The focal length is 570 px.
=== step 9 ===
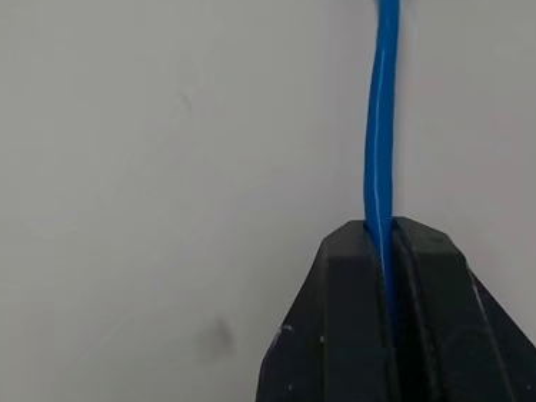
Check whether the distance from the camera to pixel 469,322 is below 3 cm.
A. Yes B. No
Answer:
B. No
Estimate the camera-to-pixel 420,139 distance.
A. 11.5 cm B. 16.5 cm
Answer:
A. 11.5 cm
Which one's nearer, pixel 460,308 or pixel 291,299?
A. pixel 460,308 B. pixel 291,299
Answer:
A. pixel 460,308
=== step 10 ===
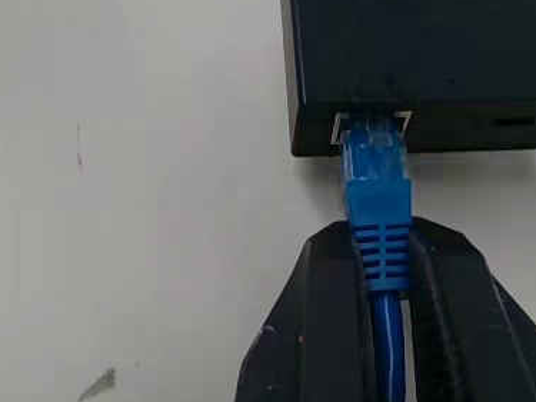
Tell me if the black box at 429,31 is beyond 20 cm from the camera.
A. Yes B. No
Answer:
B. No
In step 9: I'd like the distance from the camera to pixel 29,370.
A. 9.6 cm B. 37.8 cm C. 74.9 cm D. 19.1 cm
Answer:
A. 9.6 cm
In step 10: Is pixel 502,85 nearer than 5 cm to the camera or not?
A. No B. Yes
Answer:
A. No
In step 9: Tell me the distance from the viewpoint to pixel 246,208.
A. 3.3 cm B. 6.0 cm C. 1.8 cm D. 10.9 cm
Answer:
D. 10.9 cm
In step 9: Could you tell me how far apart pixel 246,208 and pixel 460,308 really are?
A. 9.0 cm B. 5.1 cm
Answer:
B. 5.1 cm
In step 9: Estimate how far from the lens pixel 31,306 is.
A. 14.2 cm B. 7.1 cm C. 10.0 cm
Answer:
C. 10.0 cm
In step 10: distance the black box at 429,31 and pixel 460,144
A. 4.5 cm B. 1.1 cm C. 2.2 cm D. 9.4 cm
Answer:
C. 2.2 cm
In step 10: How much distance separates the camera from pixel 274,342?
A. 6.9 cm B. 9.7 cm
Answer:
A. 6.9 cm
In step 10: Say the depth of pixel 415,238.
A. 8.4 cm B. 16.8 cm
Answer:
A. 8.4 cm
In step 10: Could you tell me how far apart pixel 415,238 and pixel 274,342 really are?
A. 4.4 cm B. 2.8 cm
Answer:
B. 2.8 cm
